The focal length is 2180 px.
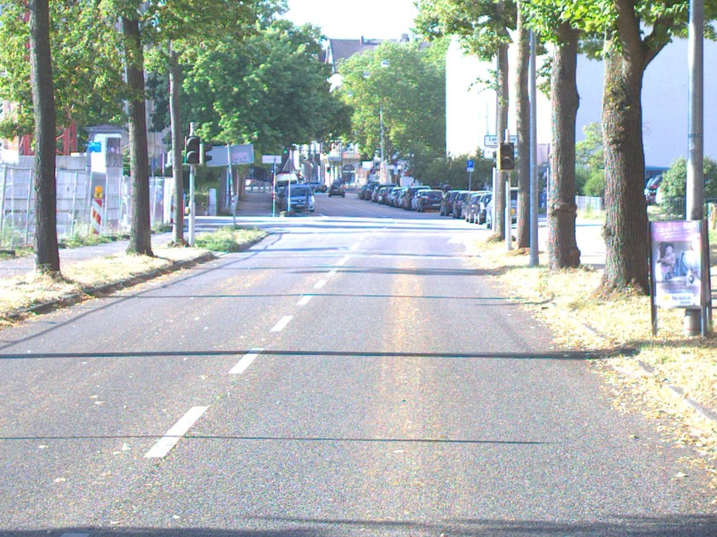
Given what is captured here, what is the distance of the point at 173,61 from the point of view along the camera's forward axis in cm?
5375

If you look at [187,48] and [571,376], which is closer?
[571,376]

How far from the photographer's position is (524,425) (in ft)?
50.1

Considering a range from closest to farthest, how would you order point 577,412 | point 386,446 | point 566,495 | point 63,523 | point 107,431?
point 63,523, point 566,495, point 386,446, point 107,431, point 577,412

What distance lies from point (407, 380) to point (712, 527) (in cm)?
866

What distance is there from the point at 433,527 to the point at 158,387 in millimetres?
8495

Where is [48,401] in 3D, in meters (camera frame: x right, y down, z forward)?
(-2.47, 1.05, 17.44)

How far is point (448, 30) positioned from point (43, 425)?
49953mm

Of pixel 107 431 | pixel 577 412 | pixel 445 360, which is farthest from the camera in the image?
pixel 445 360

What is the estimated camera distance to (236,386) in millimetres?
18329

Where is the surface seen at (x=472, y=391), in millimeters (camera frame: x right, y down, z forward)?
(931, 1002, 17838)

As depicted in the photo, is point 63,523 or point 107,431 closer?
point 63,523

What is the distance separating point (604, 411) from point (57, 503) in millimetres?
5894

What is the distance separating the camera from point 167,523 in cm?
1045

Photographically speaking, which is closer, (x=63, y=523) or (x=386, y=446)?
(x=63, y=523)

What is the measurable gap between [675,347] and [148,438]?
8785 mm

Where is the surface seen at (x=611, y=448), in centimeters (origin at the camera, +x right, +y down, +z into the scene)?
(159, 113, 1370)

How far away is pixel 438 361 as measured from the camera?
20996 millimetres

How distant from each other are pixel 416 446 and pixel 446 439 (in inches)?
18.1

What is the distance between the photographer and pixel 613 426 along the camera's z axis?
15.0 meters

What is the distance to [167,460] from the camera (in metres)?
13.1

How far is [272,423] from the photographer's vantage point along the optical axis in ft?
50.4

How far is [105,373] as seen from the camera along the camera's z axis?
65.8 feet
